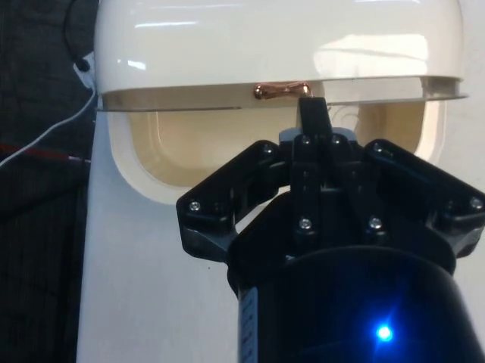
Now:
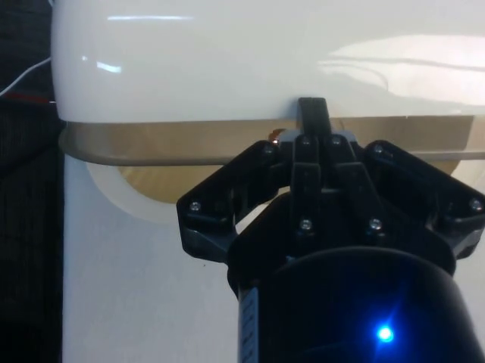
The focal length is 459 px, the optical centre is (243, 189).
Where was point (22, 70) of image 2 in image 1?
[47, 130]
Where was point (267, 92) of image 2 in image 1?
[249, 60]
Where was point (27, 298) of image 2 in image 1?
[36, 349]
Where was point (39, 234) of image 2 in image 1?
[52, 283]
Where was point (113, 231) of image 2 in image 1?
[128, 236]
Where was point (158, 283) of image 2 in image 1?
[167, 286]
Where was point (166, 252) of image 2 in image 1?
[174, 255]
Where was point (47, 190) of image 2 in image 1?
[62, 239]
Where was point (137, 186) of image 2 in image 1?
[152, 174]
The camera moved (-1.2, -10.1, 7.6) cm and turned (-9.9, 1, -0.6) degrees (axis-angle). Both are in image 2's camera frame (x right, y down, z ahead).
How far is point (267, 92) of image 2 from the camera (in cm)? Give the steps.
In image 1: (249, 60)
Lens distortion: small
Corrected for the turn = (249, 60) rotated by (9.9, -1, 0.6) degrees = (243, -31)
Parallax in y = -31 − 92 = -123 px
Pixels from centre = -31 − 189 = -220 px
Depth = (focal length × move down − pixels from centre × move ahead) / parallax = (459 × (-10.1) − (-220) × 7.6) / (-123) = (-4635.9 − (-1672)) / (-123) = -2963.9 / (-123) = 24.1 cm
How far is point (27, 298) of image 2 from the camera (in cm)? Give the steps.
In image 1: (36, 349)
Lens distortion: small
Corrected for the turn = (36, 349) rotated by (9.9, -1, 0.6) degrees = (34, 263)
Parallax in y = 263 − 298 = -35 px
Pixels from centre = 263 − 189 = 74 px
Depth = (focal length × move down − pixels from centre × move ahead) / parallax = (459 × (-10.1) − 74 × 7.6) / (-35) = (-4635.9 − 562.4) / (-35) = -5198.3 / (-35) = 148.5 cm
